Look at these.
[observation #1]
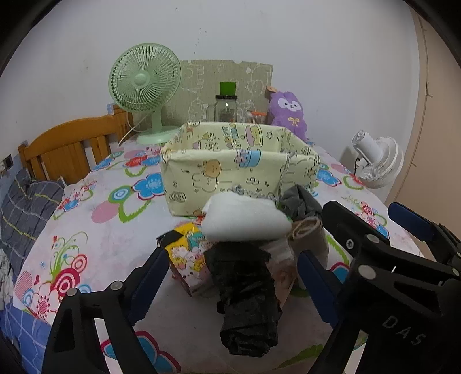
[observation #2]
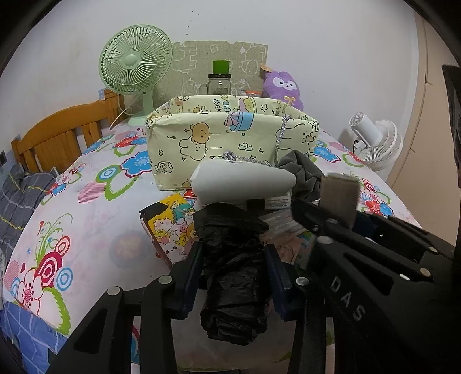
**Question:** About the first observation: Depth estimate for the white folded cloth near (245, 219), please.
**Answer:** That's 14.2cm.

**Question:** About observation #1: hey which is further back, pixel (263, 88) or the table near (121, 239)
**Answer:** Pixel (263, 88).

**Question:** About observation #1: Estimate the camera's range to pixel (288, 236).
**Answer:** 12.5cm, roughly.

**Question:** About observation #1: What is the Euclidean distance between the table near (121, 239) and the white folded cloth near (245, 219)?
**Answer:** ~17.4cm

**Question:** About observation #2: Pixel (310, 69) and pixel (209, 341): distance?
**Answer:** It's about 85.9cm.

